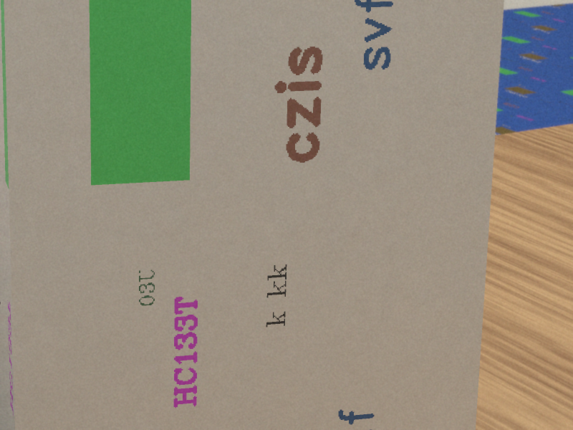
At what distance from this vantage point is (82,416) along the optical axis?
1.585ft

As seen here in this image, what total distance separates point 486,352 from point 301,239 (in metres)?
0.236

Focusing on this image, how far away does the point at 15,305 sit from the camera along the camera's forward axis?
467 mm

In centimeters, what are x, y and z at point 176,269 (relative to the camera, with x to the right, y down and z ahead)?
(-3.2, 1.6, 47.7)

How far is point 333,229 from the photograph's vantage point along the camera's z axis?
487mm

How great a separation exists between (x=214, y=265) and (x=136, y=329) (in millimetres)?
29

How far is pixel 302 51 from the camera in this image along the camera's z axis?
18.41 inches

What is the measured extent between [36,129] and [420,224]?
0.393 ft

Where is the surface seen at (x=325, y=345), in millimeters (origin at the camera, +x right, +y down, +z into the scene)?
(12, 40, 498)

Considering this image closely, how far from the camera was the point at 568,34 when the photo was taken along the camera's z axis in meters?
5.608

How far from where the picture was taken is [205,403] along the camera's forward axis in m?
0.493

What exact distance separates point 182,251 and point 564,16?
18.350 ft

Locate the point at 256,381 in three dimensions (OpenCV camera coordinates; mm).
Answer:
(-9, 50, 495)

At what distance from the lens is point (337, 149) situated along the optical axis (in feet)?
1.573

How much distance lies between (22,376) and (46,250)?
39 mm

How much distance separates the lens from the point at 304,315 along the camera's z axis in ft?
1.617

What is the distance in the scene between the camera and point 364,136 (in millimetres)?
481

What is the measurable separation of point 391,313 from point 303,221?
0.043 m
